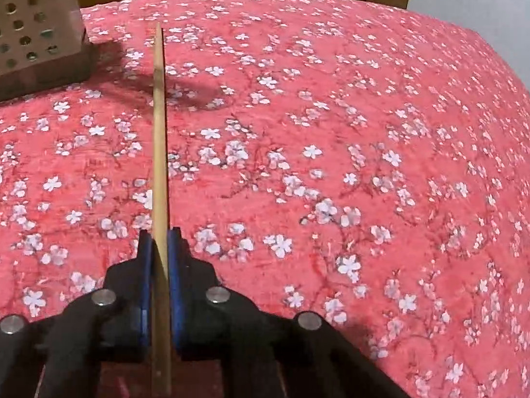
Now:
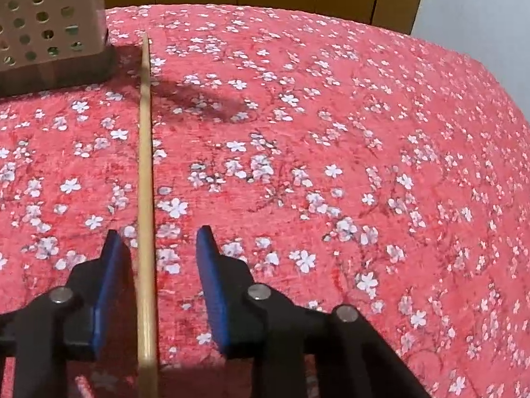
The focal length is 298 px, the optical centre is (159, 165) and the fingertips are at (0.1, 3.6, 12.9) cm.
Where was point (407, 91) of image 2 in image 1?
[396, 65]
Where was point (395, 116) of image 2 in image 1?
[381, 91]
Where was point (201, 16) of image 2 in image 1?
[181, 5]
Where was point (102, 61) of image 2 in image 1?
[80, 61]
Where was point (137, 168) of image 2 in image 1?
[115, 162]
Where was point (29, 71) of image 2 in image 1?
[11, 78]
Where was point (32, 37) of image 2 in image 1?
[11, 45]
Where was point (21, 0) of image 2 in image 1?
out of view
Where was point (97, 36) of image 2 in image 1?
[72, 37]
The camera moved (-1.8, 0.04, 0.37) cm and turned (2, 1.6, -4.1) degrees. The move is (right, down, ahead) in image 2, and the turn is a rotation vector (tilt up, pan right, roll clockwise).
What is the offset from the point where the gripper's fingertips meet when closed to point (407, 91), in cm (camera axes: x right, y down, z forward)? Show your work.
Match in image 1: (396, 65)
Lens distortion: too large to triangulate
Estimated depth ≈ 19.9 cm
Right of the camera ≈ 23.1 cm
Down from the camera ≈ -6.9 cm
Offset = (right, down, depth) − fingertips = (23.1, -6.9, 19.9) − (0.1, 3.6, 12.9) = (23.0, -10.5, 7.0) cm
Between the fingers? no
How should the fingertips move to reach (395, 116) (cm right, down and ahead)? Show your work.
Match in image 1: (381, 91)
Lens distortion: too large to triangulate
Estimated depth ≈ 17.7 cm
Right of the camera ≈ 18.4 cm
Down from the camera ≈ -3.9 cm
Offset = (right, down, depth) − fingertips = (18.4, -3.9, 17.7) − (0.1, 3.6, 12.9) = (18.3, -7.5, 4.8) cm
Between the fingers? no
